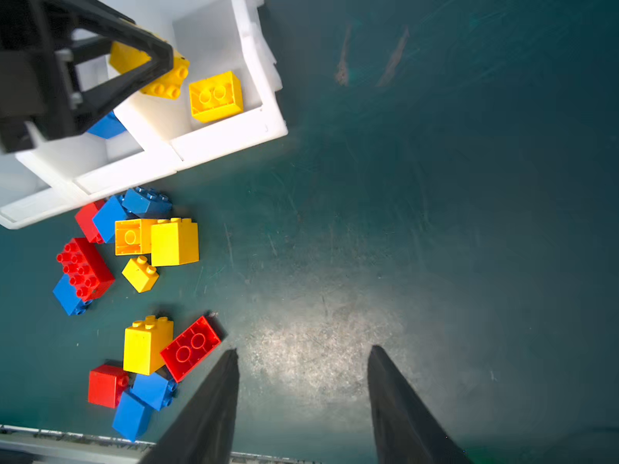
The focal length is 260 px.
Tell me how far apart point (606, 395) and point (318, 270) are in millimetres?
226

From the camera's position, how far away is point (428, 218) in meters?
0.232

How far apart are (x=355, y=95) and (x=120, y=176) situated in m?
0.245

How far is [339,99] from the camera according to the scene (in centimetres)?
24.9

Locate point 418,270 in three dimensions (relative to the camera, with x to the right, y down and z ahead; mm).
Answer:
(94, 31, 233)

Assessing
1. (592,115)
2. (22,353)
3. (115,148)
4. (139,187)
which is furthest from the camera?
(22,353)

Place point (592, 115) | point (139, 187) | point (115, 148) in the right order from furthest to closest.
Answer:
point (115, 148) → point (139, 187) → point (592, 115)

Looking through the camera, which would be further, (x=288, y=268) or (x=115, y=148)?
(x=115, y=148)

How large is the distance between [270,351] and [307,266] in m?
0.087

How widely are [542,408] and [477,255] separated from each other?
11.5 centimetres

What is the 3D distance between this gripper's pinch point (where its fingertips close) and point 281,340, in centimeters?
17.1

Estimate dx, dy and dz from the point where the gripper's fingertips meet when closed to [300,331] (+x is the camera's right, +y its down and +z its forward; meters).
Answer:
(-0.003, 0.043, 0.158)

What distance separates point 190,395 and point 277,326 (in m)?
0.123

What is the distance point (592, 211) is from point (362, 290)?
7.18 inches

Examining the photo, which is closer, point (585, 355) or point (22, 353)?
point (585, 355)

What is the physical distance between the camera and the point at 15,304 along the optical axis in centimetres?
33.4

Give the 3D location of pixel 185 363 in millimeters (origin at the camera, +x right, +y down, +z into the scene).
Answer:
(-123, 120, 255)

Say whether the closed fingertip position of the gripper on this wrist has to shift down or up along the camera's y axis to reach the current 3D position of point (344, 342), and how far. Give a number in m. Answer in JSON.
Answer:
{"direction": "down", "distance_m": 0.049}

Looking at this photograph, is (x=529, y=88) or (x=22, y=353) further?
(x=22, y=353)

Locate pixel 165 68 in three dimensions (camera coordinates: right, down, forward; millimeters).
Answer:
(-98, -104, 167)

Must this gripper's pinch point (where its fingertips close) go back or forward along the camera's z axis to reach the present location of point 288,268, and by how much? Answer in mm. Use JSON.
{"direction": "forward", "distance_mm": 161}

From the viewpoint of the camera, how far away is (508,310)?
0.220 metres

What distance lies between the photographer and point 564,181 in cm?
21.3

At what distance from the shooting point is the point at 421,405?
0.069m

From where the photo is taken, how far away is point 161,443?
6.2 cm

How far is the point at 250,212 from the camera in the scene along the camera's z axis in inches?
10.48

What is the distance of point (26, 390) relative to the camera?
0.327 meters
